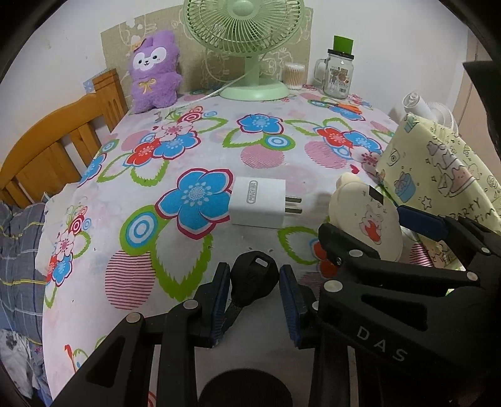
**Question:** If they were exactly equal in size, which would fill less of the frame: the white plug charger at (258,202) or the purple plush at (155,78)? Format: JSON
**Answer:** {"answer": "the purple plush"}

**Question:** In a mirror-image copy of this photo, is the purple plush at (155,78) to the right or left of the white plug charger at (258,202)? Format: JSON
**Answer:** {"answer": "right"}

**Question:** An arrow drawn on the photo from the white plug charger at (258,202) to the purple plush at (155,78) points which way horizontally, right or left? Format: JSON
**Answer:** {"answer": "left"}

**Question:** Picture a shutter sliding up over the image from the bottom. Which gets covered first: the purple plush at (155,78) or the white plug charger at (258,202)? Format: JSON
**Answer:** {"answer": "the white plug charger"}

